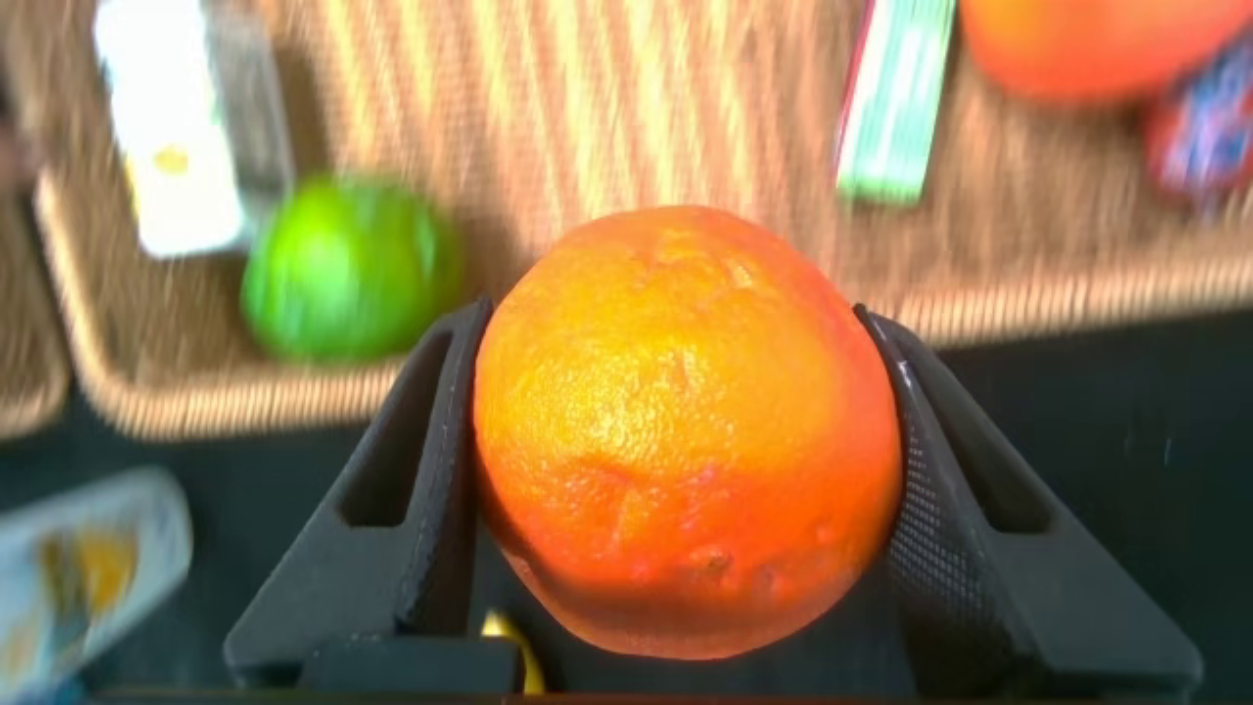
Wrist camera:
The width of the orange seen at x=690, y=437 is 5.9 cm.
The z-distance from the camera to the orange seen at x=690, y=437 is 7.6 cm.
